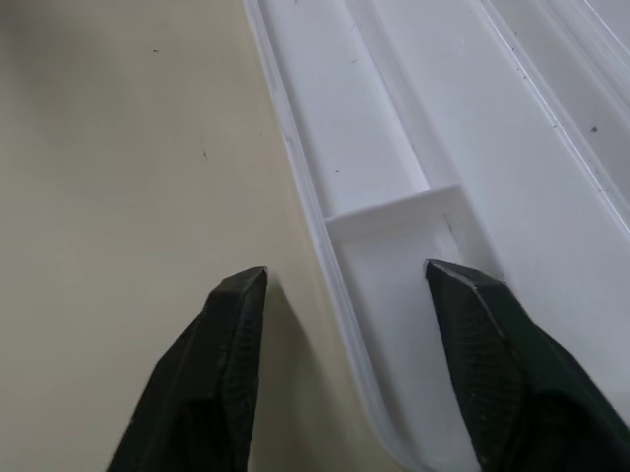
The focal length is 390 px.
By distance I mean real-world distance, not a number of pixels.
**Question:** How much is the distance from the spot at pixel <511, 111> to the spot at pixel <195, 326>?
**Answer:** About 113 millimetres

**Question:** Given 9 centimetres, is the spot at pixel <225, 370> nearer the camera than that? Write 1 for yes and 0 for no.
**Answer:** 1

